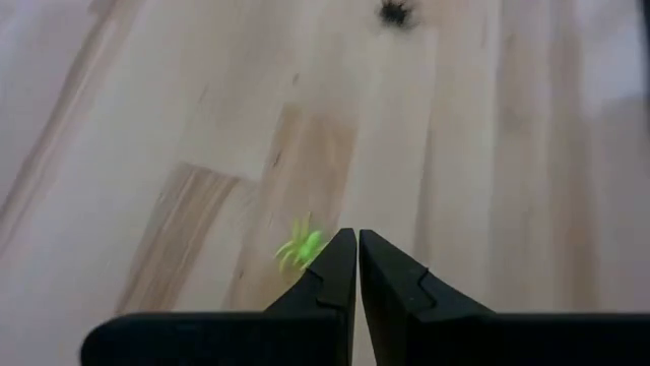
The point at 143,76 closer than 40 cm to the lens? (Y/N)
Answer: Y
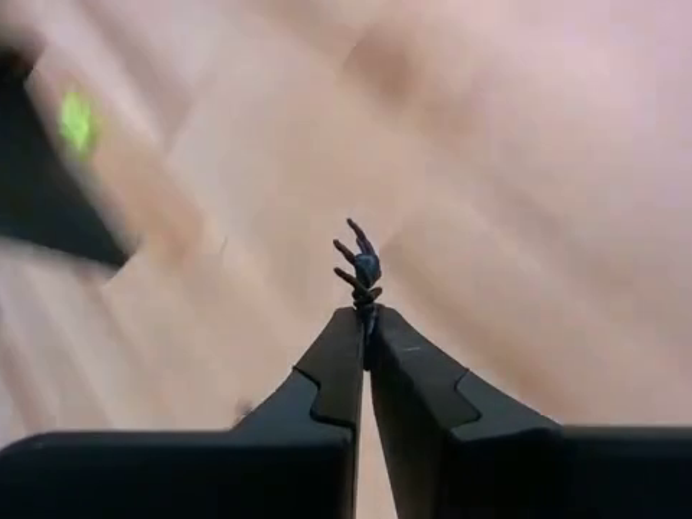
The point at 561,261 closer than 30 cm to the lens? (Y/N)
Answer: Y
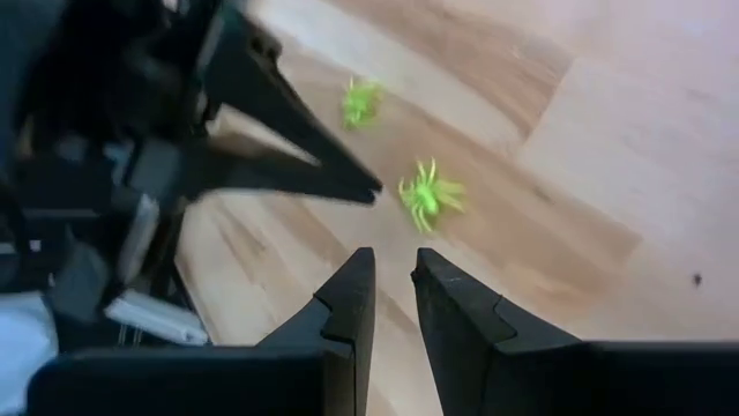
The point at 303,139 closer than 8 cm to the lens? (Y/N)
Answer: N
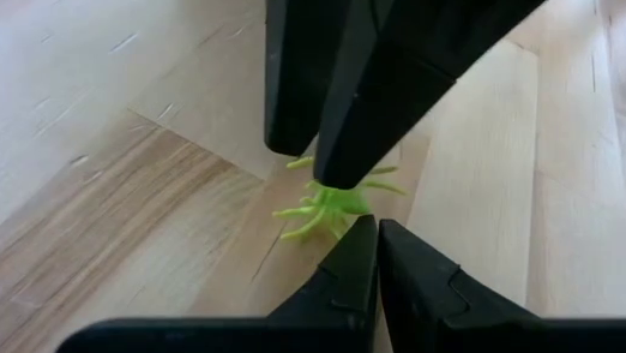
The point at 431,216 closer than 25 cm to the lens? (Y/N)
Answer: Y
